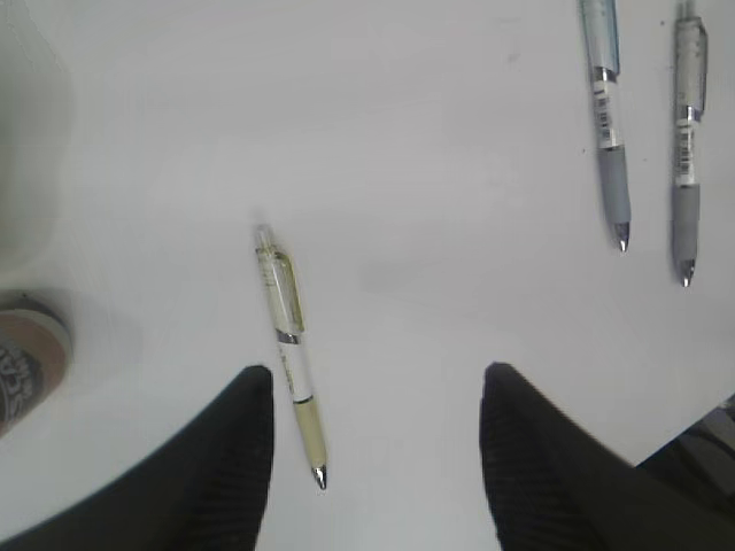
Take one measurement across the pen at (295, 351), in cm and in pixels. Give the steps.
True size ≈ 14.5 cm
Opposite edges: (266, 225), (326, 482)
Size in pixels = sqrt((326 - 266)^2 + (482 - 225)^2) = 264 px
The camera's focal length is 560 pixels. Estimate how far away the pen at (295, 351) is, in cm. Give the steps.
Distance from the camera = focal length * true size / size in pixels = 560 * 14.5 / 264 = 30.8 cm
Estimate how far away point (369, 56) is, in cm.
28.0
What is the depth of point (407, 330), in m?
0.30
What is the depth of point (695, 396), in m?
0.33
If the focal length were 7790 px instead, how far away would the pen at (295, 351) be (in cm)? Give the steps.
Distance from the camera = focal length * true size / size in pixels = 7790 * 14.5 / 264 = 427.9 cm
